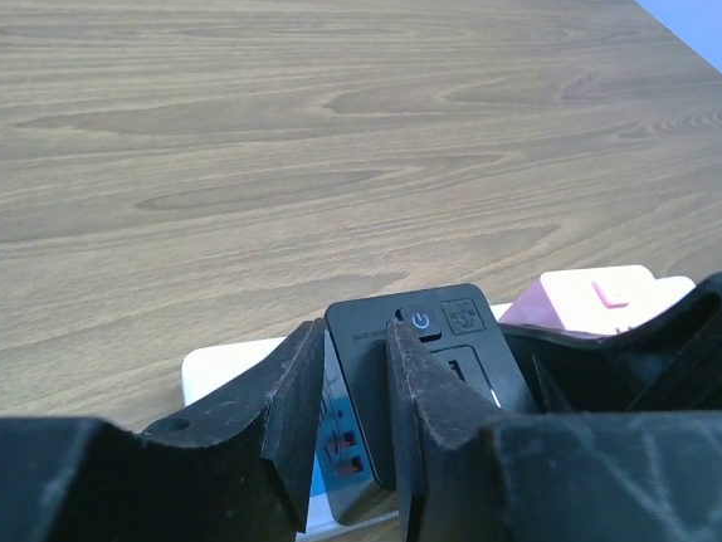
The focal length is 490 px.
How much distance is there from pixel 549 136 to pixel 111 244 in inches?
13.53

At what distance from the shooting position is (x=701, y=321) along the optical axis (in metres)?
0.109

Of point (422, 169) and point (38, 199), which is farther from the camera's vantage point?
point (422, 169)

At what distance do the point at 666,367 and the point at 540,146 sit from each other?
1.074ft

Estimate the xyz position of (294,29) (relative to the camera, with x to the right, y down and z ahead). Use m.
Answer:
(-0.055, -0.201, 0.412)

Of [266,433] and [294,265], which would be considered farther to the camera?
[294,265]

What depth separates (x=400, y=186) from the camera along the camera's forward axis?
33.0 centimetres

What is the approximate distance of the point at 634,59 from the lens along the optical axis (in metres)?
0.558

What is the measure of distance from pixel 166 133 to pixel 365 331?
0.222 meters

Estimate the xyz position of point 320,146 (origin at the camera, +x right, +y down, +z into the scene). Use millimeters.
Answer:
(-27, -84, 333)

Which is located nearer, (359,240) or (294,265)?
(294,265)

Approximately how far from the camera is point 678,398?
0.104 m

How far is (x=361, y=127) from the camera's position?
1.170 ft

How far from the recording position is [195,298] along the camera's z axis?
24.5cm

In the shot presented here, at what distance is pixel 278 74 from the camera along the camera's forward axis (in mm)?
370

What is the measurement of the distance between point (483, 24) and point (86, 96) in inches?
15.32

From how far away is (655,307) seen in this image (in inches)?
7.35
